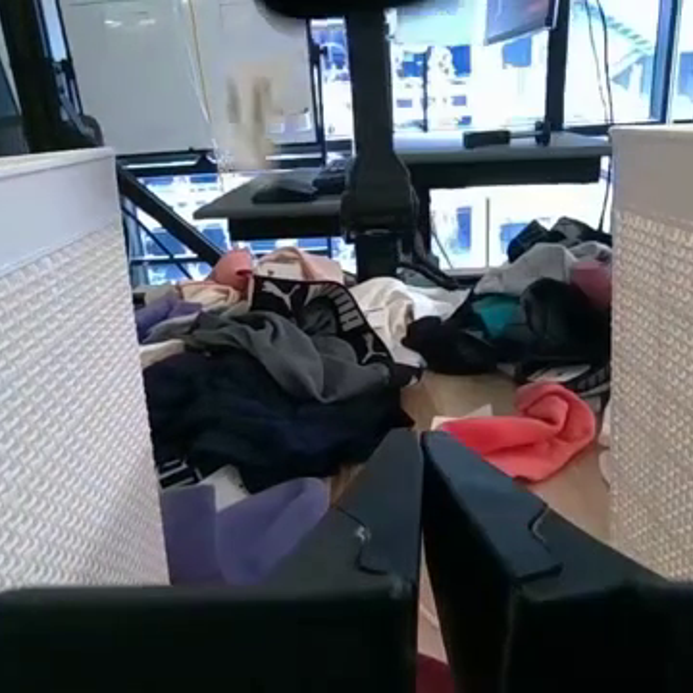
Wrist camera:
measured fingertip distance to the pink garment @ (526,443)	35 cm.
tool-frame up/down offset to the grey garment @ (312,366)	Down by 13 cm.
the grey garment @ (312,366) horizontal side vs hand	Left.
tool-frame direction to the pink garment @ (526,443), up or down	Down.
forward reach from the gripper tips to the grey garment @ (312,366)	36 cm.
